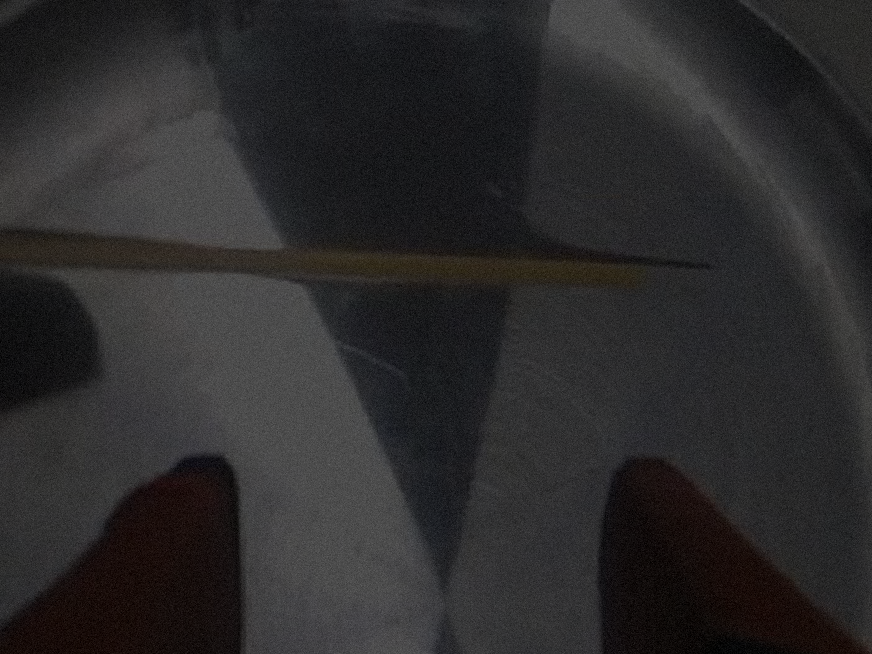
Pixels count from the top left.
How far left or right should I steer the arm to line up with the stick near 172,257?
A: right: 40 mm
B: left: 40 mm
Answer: B
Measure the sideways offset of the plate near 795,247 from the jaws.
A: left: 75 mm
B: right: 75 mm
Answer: B
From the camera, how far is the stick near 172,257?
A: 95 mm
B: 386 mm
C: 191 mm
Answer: C
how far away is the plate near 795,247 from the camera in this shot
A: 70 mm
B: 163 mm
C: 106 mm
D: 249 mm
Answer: D
